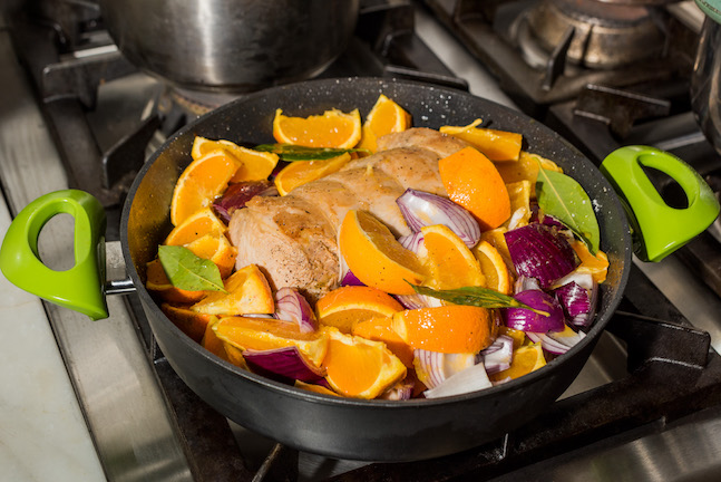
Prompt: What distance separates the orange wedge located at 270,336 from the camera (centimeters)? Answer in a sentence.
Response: The distance between the lens and the orange wedge located at 270,336 is 61.9 cm.

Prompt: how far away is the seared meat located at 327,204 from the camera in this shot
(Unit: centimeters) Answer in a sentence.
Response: From the lens, the seared meat located at 327,204 is about 68.3 cm away.

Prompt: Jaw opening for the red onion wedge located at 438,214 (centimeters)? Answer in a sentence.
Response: In reality, the red onion wedge located at 438,214 is 2.5 cm wide.

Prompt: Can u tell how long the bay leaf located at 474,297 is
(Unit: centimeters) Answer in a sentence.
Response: Physically, the bay leaf located at 474,297 is about 7.5 cm in length.

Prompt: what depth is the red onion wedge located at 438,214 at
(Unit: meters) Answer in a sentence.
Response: The red onion wedge located at 438,214 sits 0.666 m from the camera.

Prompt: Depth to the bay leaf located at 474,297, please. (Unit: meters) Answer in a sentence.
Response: From where the picture was taken, the bay leaf located at 474,297 is about 0.619 m away.

